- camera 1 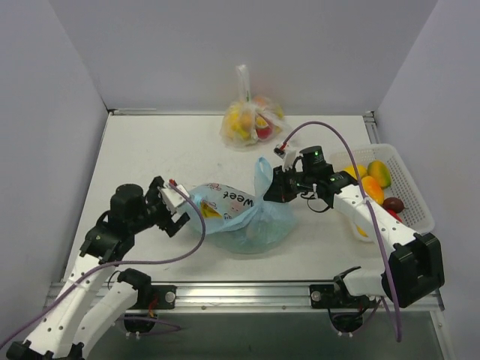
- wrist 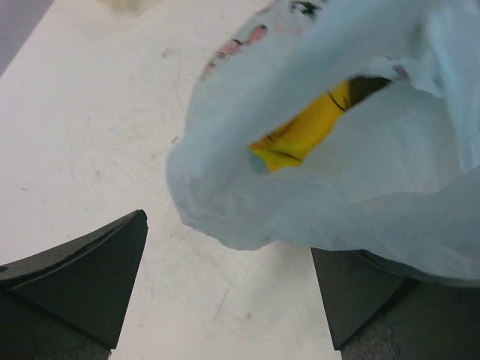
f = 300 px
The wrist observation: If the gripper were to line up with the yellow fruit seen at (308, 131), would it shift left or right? Right.
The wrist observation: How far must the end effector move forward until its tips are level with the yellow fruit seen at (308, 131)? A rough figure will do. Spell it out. Twelve centimetres.
